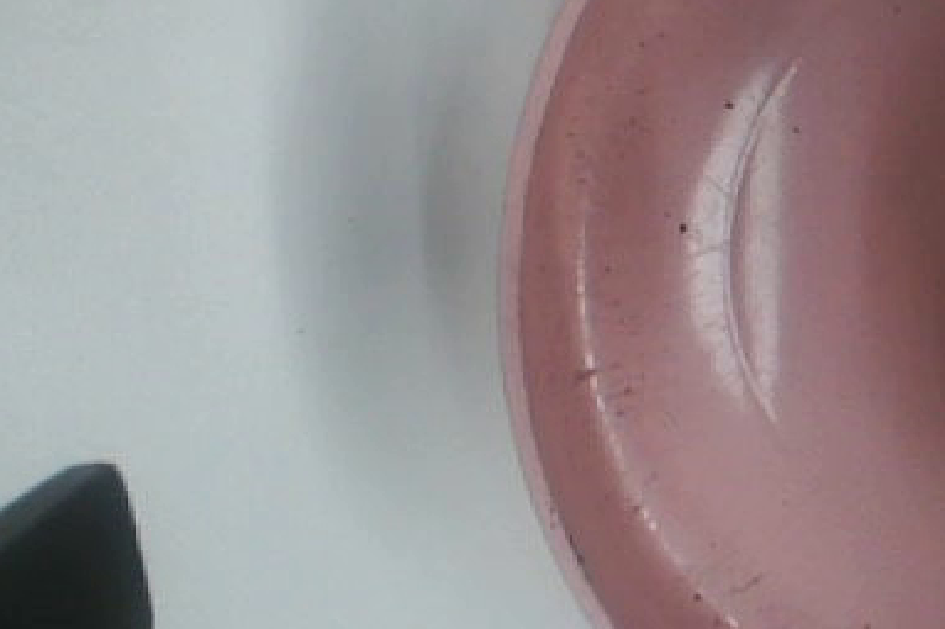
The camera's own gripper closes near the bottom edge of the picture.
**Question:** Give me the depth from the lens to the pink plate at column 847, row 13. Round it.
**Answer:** About 21 centimeters

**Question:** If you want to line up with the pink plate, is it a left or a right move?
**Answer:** Right

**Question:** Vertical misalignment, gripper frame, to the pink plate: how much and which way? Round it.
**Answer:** 3 centimeters up

